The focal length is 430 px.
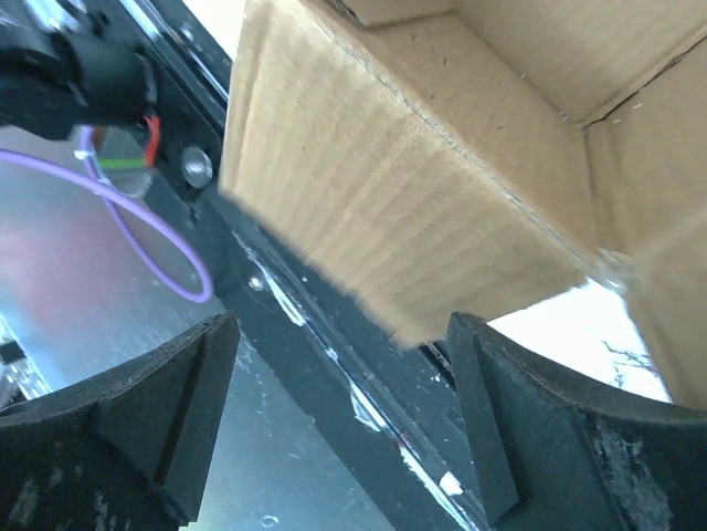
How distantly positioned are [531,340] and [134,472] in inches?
8.66

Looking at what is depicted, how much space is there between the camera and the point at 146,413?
0.089m

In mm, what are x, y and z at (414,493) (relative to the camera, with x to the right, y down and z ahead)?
(43, 167, 320)

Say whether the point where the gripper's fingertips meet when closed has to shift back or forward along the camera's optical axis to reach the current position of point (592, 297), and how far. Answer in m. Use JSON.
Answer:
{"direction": "forward", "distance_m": 0.079}

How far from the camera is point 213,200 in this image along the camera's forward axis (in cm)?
34.4

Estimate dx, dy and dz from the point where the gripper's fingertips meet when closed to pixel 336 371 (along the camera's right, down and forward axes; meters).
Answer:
(-0.010, 0.058, 0.177)

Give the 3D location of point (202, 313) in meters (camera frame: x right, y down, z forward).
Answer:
(-0.138, 0.040, 0.385)

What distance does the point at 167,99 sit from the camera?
13.20 inches

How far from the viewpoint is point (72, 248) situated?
0.466m

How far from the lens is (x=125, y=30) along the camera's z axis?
338mm

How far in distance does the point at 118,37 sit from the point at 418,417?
1.223ft

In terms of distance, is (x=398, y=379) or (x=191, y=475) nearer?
(x=191, y=475)

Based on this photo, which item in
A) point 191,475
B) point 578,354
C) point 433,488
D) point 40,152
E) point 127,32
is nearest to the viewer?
point 191,475

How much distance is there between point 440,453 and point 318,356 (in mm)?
111

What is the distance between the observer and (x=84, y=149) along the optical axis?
1.326ft

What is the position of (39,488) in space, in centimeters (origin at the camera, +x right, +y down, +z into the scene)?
(-4.5, 3.1, 6.0)

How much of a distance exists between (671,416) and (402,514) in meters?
0.319

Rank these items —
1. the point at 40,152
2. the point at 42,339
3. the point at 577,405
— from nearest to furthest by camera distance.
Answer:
the point at 577,405 < the point at 40,152 < the point at 42,339

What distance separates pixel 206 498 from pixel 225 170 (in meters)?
0.417

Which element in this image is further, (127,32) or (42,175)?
(42,175)

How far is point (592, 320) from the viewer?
9.09 inches

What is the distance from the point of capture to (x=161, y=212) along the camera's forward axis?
0.377 m

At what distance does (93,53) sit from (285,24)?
0.249 meters

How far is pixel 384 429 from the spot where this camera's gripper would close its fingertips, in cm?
19.7

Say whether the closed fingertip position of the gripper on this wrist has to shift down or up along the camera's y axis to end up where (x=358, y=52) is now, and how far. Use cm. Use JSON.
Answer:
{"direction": "up", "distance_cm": 7.6}

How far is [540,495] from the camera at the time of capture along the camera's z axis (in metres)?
0.077

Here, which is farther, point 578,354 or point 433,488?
point 433,488
